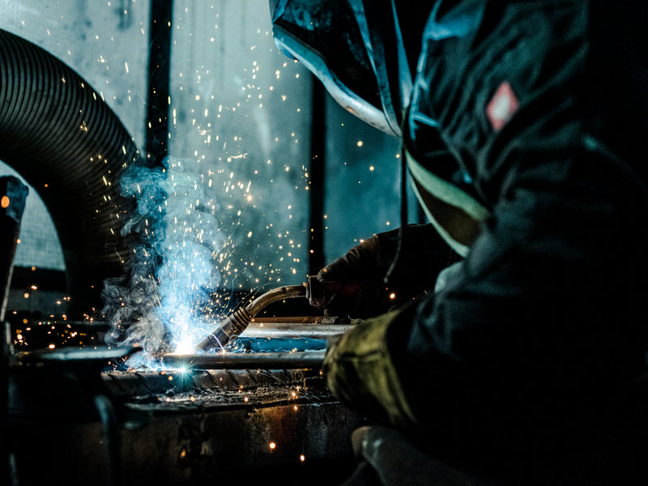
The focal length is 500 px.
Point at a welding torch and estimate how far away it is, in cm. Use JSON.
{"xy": [247, 316], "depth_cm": 81.9}
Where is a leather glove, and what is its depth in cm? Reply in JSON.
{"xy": [373, 268], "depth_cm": 78.6}
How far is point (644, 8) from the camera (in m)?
0.354
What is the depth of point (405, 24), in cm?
45.3
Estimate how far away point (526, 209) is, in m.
0.318
